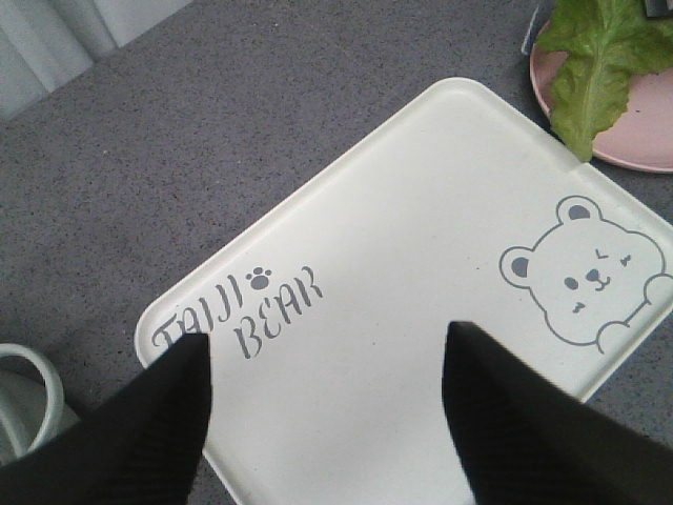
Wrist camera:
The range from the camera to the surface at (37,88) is 0.530 meters.
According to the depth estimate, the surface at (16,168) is 0.500 meters from the camera.
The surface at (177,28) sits 0.563 meters from the camera.
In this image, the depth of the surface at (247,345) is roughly 0.403 meters.
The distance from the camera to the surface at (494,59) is 0.504 meters.
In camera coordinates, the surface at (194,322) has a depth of 0.414 meters.
